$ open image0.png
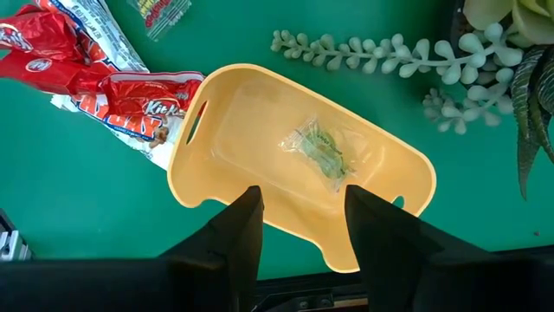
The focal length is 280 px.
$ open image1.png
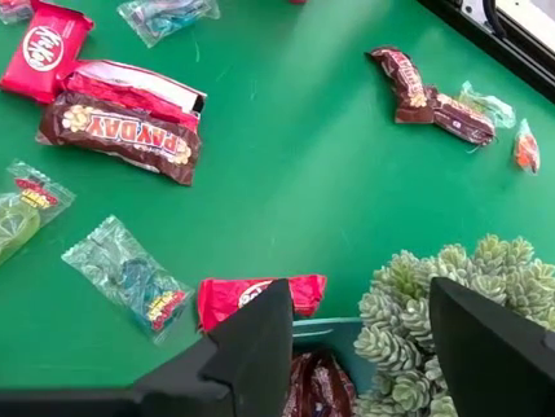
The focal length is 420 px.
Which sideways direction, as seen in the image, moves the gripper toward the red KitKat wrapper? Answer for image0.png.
left
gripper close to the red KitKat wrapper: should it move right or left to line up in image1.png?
left
